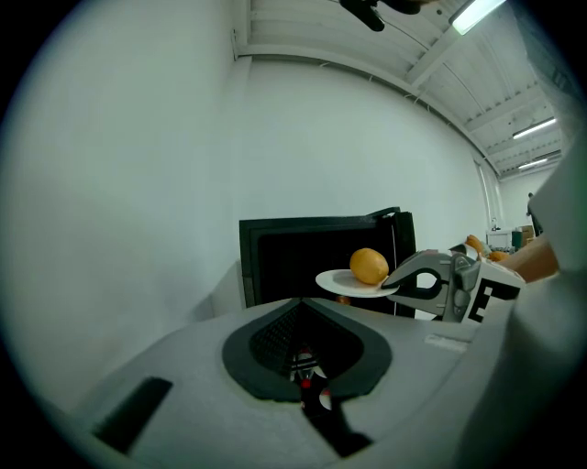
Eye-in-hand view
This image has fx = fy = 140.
Question: Compare the depth of the plate located at <344, 283> and point <397, 147>; which is closer to the camera?
Answer: The plate located at <344, 283>

